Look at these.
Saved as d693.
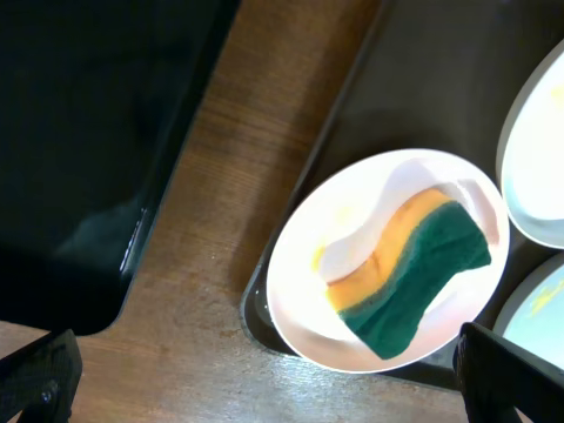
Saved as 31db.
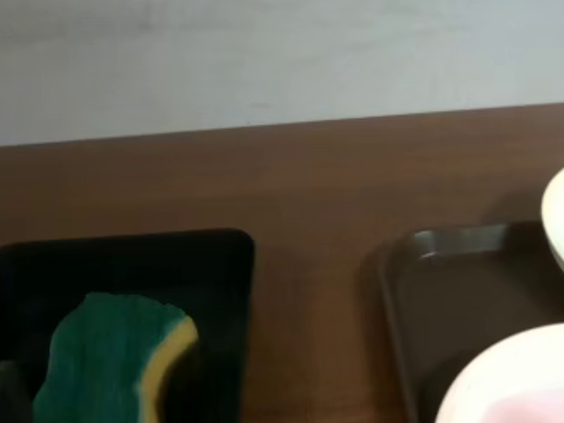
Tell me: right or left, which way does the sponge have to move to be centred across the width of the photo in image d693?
Left
